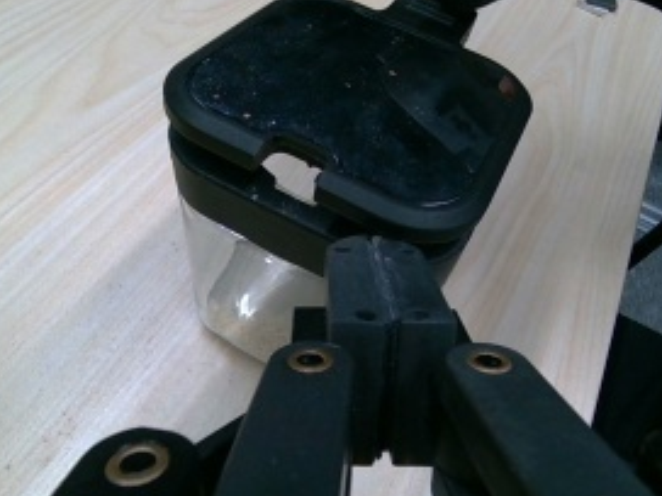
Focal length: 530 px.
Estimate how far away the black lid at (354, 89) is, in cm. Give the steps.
Physical span ≈ 7.4 cm
Edge pixels: (230, 30), (504, 162)
Span in the image = √((504 - 230)² + (162 - 30)²) = 304 px
Depth = focal length · physical span / span in the image = 530 · 7.4 / 304 = 12.9 cm
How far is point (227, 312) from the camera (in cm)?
16.3
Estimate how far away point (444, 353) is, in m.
0.080
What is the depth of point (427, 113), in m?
0.124
